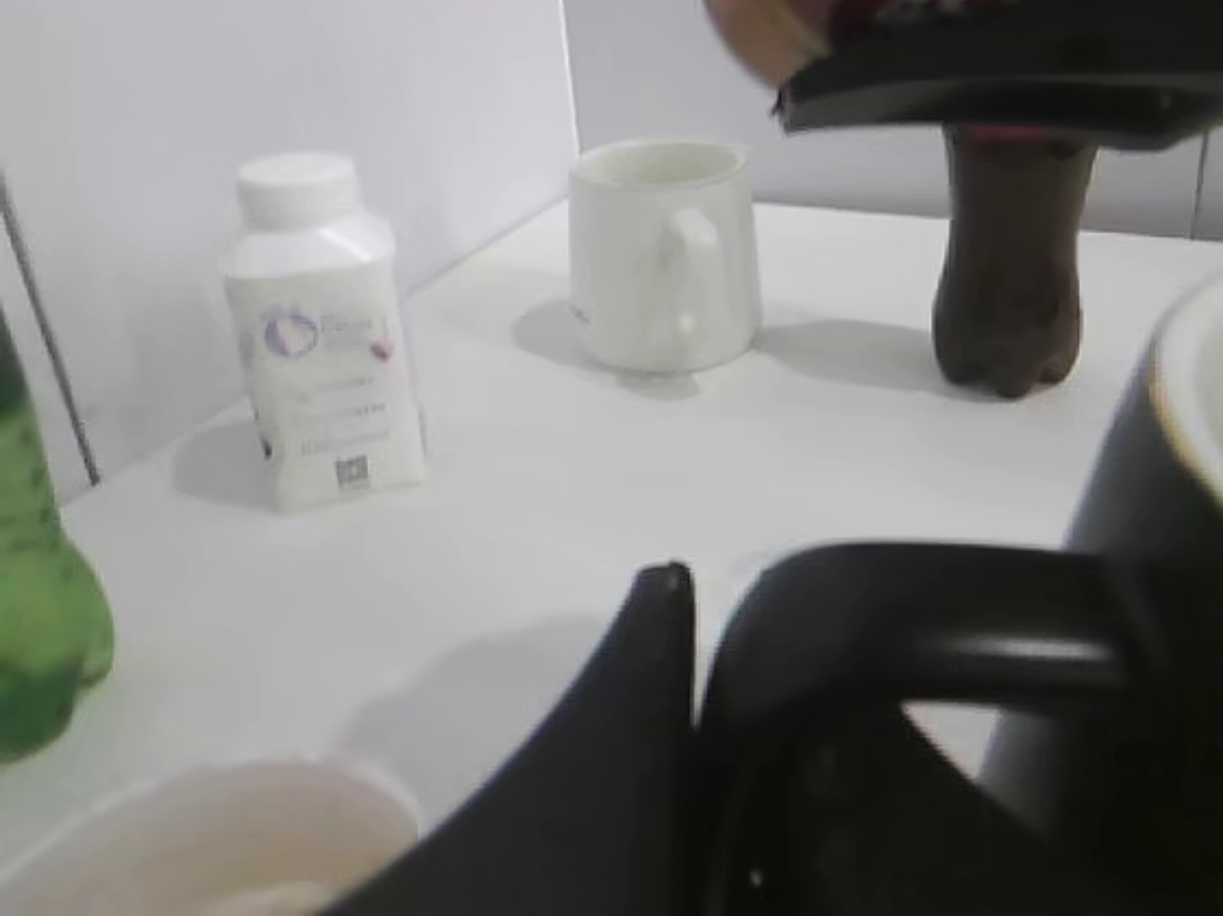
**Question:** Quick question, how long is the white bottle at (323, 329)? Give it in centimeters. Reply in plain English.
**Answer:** 12.5 centimetres or so.

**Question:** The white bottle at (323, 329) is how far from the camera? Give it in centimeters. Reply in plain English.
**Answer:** Close to 37.6 centimetres.

